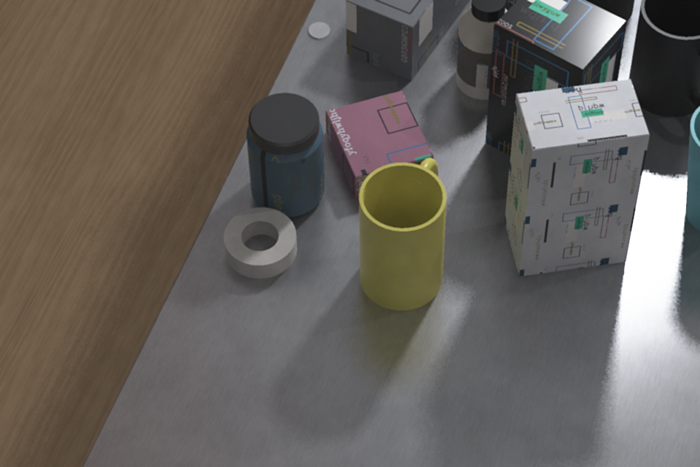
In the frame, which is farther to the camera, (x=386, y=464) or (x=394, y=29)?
(x=394, y=29)

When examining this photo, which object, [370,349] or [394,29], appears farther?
[394,29]

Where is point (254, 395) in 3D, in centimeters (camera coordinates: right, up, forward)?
(-7.8, -13.2, 150.8)

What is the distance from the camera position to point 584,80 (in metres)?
1.53

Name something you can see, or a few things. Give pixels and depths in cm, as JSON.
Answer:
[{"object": "box", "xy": [375, 136], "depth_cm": 163.3}]

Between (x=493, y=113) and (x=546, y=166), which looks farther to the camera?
(x=493, y=113)

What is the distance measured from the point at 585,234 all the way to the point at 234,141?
1179 mm

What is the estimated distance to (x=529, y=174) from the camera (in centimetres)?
147.0

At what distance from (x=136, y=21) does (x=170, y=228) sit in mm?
398

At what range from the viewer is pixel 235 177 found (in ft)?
5.40

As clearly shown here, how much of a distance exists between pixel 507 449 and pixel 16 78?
145.7cm

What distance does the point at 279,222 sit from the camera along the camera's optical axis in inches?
62.61

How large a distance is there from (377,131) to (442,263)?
0.497ft

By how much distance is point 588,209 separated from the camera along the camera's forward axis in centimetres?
151.6

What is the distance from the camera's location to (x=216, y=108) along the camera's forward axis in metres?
2.69

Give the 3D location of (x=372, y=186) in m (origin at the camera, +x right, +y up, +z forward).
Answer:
(0.019, 0.038, 1.515)

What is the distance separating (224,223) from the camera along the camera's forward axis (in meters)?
1.61

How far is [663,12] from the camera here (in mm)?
1674
